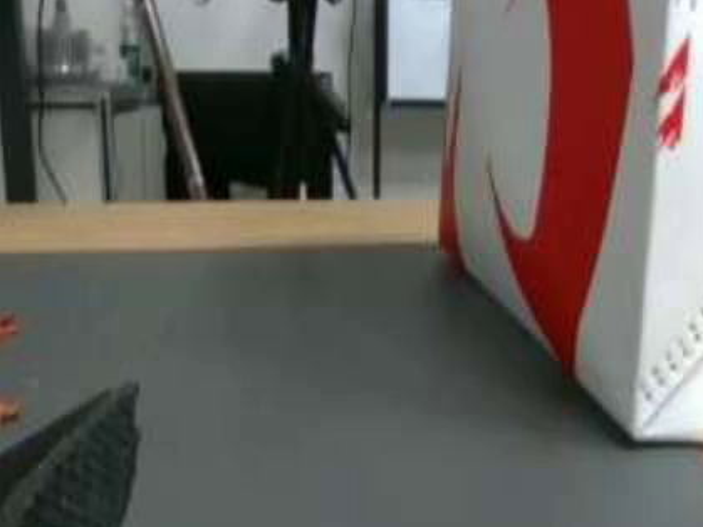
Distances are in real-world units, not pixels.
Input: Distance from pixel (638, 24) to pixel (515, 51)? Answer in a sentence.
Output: The actual distance between pixel (515, 51) and pixel (638, 24) is close to 93 millimetres.
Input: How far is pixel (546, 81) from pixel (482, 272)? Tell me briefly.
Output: Going straight from pixel (546, 81) to pixel (482, 272) covers 110 millimetres.
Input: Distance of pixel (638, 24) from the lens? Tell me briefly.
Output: The z-distance from the camera to pixel (638, 24) is 220 millimetres.
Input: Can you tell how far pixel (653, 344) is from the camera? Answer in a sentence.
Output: From the viewpoint of this photo, pixel (653, 344) is 214 millimetres away.
